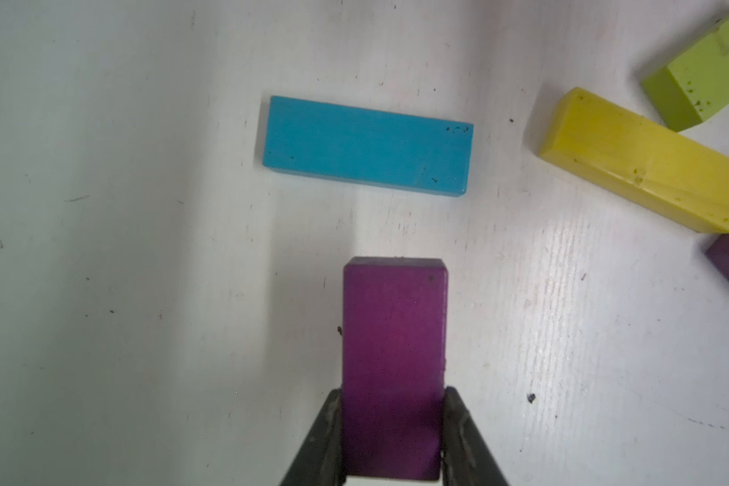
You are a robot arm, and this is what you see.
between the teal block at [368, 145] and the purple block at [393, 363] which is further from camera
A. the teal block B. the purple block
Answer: A.
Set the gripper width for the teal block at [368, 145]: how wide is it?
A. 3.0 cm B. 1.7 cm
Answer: A.
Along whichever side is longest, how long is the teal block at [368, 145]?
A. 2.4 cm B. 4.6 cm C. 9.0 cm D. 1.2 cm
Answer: C.
